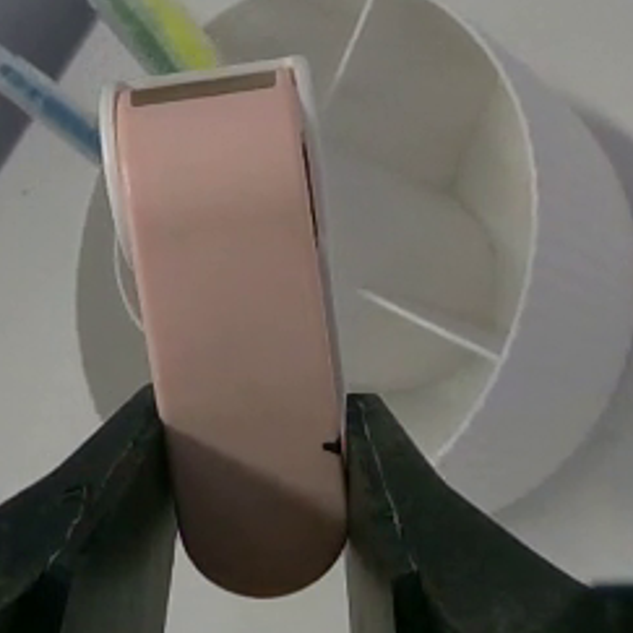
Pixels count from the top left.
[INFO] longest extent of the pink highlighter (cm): 6.7
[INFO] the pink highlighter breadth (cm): 2.3
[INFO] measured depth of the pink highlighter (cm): 12.1
